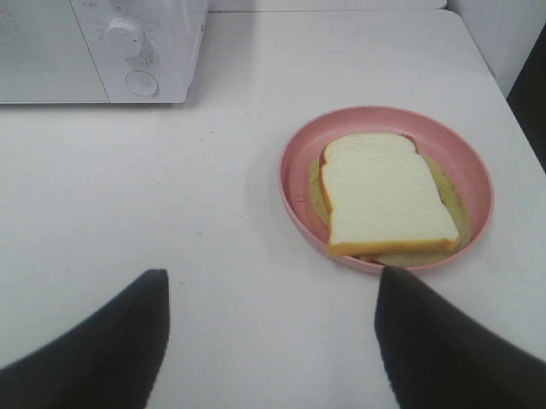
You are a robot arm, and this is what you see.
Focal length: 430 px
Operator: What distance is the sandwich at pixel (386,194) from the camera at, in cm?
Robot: about 37.9 cm
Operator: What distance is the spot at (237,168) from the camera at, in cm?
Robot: about 47.4 cm
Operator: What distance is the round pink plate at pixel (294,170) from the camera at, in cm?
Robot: about 45.0 cm
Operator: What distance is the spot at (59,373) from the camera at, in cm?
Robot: about 6.8 cm
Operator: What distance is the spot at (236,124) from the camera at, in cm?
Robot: about 52.0 cm
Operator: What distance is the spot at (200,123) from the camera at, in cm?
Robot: about 52.2 cm
